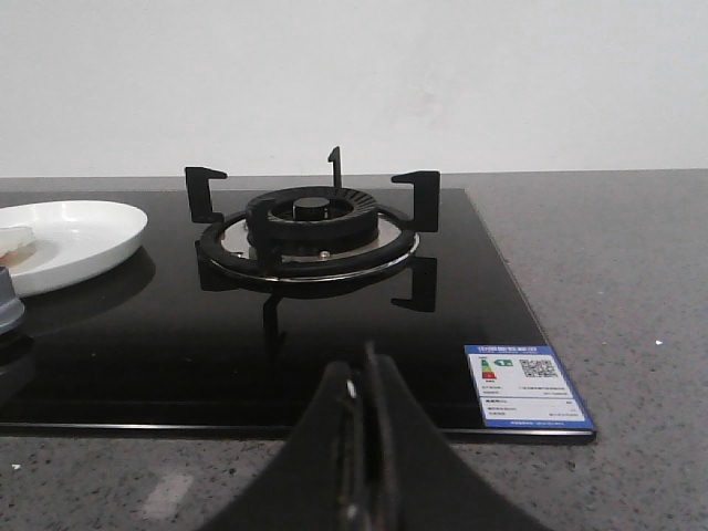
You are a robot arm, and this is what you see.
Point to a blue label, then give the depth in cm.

column 529, row 384, 26.6 cm

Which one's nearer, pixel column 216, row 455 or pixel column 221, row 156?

pixel column 216, row 455

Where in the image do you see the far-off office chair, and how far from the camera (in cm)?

This image doesn't seem to have a far-off office chair in it.

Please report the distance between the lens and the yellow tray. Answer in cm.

The camera can't see the yellow tray from here.

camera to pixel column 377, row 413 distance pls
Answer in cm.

8.7 cm

